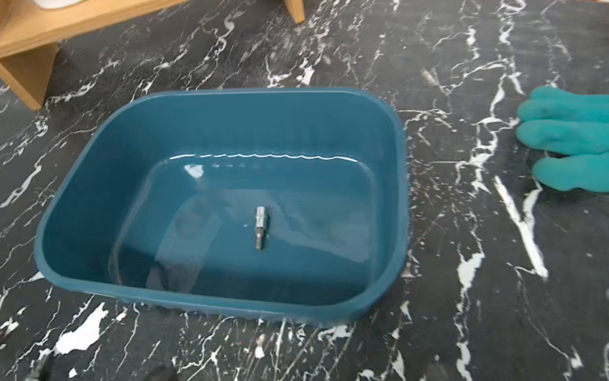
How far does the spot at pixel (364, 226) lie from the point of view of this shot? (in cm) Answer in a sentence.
The spot at pixel (364, 226) lies at roughly 26.2 centimetres from the camera.
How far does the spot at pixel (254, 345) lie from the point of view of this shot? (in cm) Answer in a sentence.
The spot at pixel (254, 345) lies at roughly 22.9 centimetres from the camera.
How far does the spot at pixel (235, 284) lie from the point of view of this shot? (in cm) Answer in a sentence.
The spot at pixel (235, 284) lies at roughly 25.2 centimetres from the camera.
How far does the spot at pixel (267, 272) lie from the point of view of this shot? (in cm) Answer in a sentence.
The spot at pixel (267, 272) lies at roughly 25.4 centimetres from the camera.
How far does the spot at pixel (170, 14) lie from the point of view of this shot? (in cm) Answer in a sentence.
The spot at pixel (170, 14) lies at roughly 51.2 centimetres from the camera.
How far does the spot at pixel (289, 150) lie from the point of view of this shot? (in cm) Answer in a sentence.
The spot at pixel (289, 150) lies at roughly 30.8 centimetres from the camera.
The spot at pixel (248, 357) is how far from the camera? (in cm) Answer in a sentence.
The spot at pixel (248, 357) appears at a camera distance of 22.5 centimetres.
